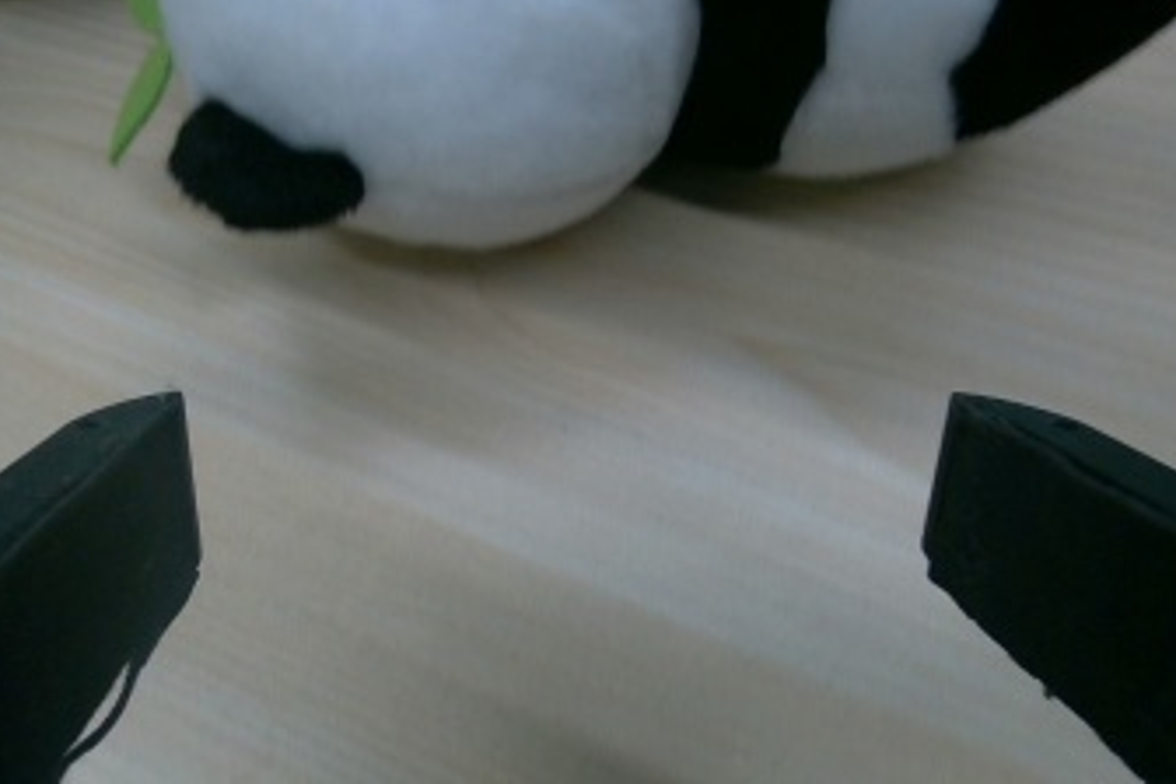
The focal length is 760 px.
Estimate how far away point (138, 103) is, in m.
0.18
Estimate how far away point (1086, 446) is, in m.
0.07
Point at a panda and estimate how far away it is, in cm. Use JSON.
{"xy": [446, 92], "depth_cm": 13.4}
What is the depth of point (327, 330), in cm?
18.5
